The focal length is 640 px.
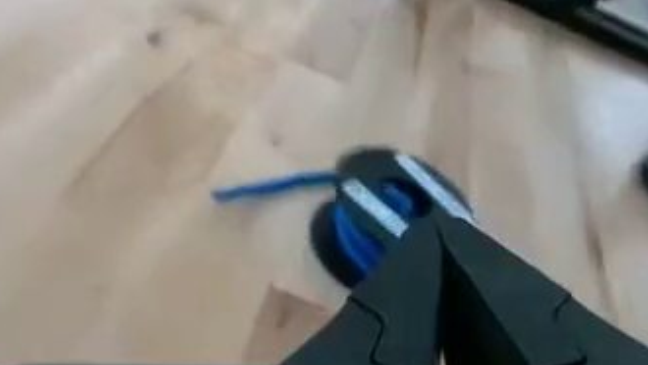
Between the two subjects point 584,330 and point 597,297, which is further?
point 597,297

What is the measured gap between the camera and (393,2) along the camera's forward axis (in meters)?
0.543

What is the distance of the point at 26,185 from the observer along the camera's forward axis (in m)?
0.262

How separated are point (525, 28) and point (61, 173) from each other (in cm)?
48.9

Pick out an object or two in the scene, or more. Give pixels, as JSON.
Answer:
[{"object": "blue cord", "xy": [264, 187]}]

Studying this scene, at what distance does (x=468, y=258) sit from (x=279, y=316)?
0.178 meters

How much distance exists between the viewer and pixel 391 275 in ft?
0.267

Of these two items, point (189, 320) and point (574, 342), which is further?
point (189, 320)

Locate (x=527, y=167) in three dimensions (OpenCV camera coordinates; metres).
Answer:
(0.134, -0.010, 0.409)

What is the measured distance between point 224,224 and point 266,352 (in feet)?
0.209

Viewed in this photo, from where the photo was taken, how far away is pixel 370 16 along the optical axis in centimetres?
50.3

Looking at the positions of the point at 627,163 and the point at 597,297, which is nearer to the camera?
the point at 597,297

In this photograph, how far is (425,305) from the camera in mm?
73

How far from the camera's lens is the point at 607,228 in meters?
0.386

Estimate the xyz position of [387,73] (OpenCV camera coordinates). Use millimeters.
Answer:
(45, -76, 440)

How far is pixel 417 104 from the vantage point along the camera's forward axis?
1.378 feet

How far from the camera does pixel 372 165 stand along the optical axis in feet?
1.015

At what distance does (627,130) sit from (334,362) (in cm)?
52.2
